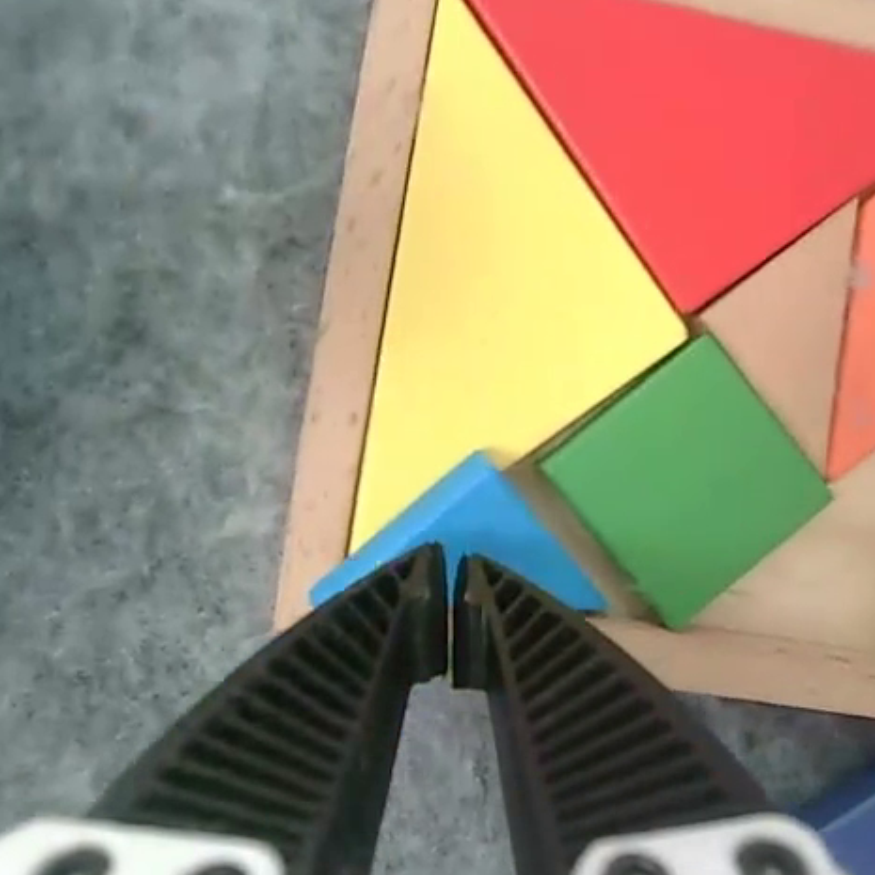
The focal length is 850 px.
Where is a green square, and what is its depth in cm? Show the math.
Location: (682, 477)
Edges: (620, 394), (752, 565)
Span in pixels = sqrt((752 - 620)**2 + (565 - 394)**2) = 216 px
Real span ~ 3.7 cm
Depth = focal length * real span / span in pixels = 850 * 3.7 / 216 = 14.6 cm
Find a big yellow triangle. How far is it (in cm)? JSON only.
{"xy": [497, 311], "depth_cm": 14.2}
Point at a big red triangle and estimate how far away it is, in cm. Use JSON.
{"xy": [721, 142], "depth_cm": 14.5}
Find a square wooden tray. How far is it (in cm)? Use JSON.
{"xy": [334, 364], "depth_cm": 13.9}
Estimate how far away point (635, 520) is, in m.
0.143
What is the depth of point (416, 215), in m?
0.141
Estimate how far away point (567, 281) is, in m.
0.143
